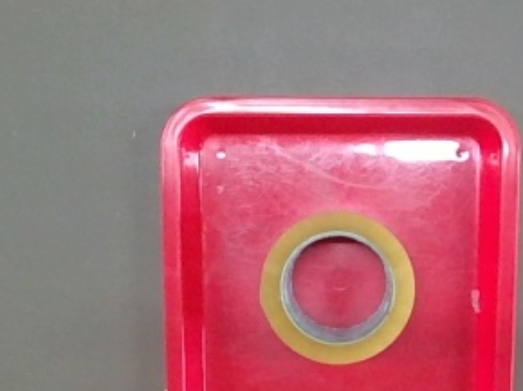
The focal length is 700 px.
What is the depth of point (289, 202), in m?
0.548
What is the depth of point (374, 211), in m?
0.548
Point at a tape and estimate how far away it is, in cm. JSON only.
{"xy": [329, 345], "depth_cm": 50.7}
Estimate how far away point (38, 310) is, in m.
0.561
